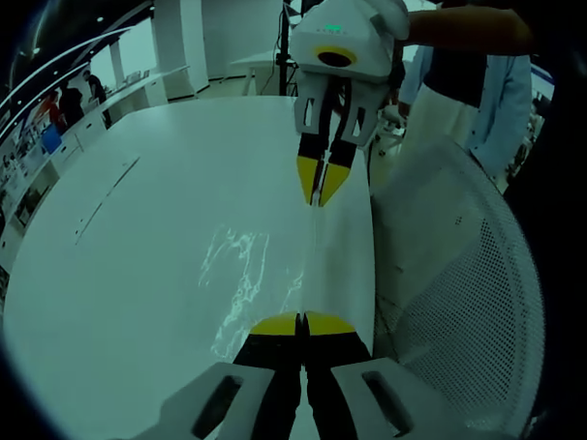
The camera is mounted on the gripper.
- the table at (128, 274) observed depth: 23 cm
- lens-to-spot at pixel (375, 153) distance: 180 cm
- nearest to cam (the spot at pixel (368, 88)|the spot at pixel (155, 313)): The spot at pixel (368, 88)
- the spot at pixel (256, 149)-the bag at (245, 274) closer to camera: The bag at (245, 274)
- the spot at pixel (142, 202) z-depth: 32 cm
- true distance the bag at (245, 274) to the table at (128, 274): 19 cm
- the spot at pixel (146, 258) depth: 25 cm
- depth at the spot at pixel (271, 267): 25 cm
